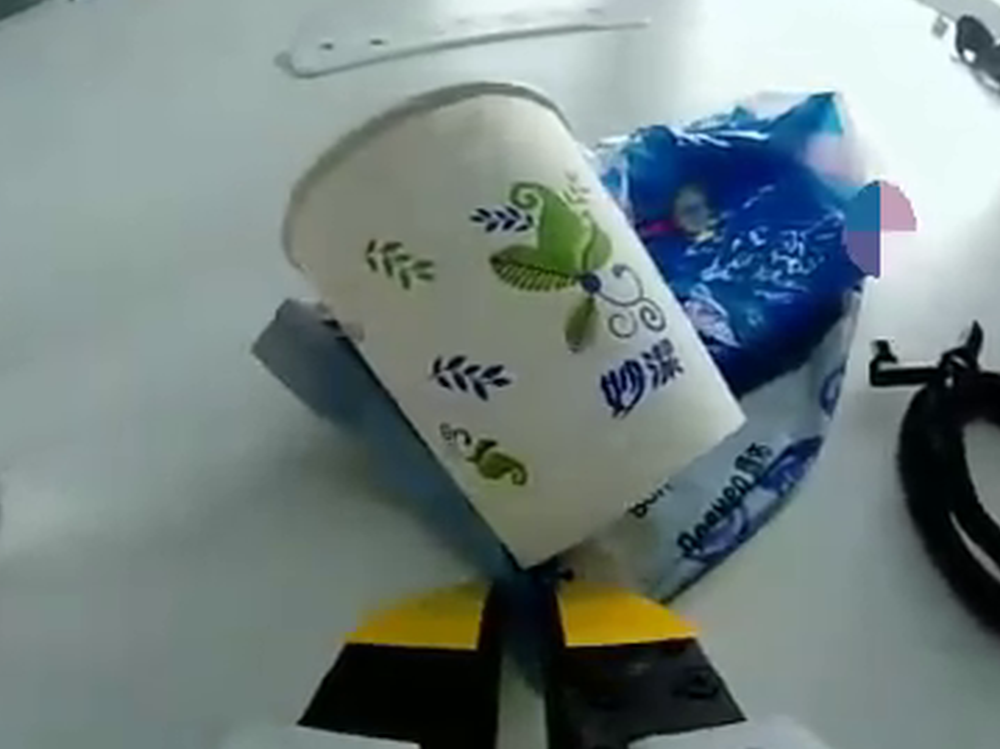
Question: Gust hitting the blue tissue pack at pixel (x=753, y=251) on its centre-facing side: would it move left or right in the photo?
Answer: right

Question: If the blue tissue pack at pixel (x=753, y=251) were knocked directly away from the long white strip at pixel (x=449, y=43), would it slide toward the left or right edge of the picture?
Answer: right

Question: Suppose a radar at the camera lens pinged once. Would the echo off the blue tissue pack at pixel (x=753, y=251) arrive after the echo off the long white strip at pixel (x=449, y=43)?
Answer: no

Question: If the photo were read like a map with north at the top, which of the long white strip at pixel (x=449, y=43) or the white paper cup at pixel (x=516, y=321) would be further north?
Answer: the long white strip

